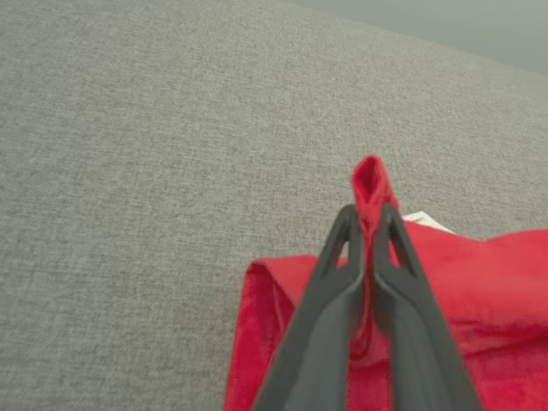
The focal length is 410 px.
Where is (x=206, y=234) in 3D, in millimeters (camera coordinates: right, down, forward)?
(-24, 11, 158)

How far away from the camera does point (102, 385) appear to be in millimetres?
126

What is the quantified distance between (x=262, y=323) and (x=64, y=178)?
0.091 metres

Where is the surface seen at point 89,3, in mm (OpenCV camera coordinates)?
(-102, -114, 244)

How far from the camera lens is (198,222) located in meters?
0.160

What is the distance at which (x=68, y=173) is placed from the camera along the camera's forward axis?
166mm

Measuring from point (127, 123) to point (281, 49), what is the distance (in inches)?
4.44

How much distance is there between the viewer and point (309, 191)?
178 mm

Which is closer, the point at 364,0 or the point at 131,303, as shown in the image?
the point at 131,303

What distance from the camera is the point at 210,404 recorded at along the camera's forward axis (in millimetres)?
126

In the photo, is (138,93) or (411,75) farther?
(411,75)

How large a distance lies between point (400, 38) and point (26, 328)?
12.11 inches

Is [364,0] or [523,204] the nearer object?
[523,204]

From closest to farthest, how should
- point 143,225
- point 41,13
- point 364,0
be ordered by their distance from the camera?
point 143,225 < point 41,13 < point 364,0

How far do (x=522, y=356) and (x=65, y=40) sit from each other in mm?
257

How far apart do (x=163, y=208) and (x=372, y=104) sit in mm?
134

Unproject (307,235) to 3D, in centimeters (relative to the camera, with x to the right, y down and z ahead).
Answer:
(1.4, 1.2, 16.3)

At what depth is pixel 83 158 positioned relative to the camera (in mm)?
171

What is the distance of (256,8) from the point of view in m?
0.290

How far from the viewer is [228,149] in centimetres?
18.5

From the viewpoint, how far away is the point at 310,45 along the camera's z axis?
0.265 meters

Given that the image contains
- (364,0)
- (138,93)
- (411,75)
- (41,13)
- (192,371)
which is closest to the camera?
(192,371)

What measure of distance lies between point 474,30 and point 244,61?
1.711 ft
